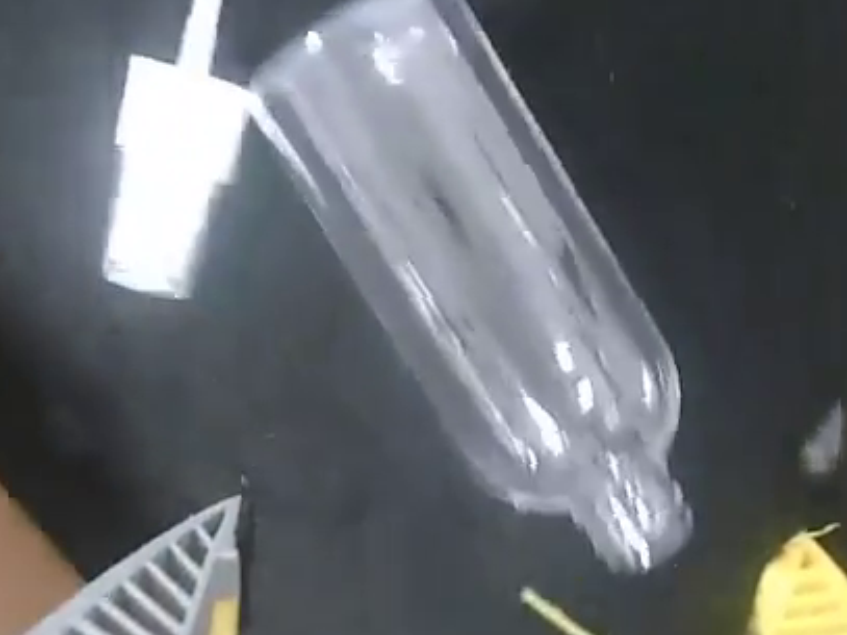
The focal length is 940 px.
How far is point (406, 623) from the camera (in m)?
0.211
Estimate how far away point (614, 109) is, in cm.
19.0
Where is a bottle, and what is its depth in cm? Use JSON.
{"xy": [431, 180], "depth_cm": 19.5}
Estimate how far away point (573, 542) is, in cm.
20.4
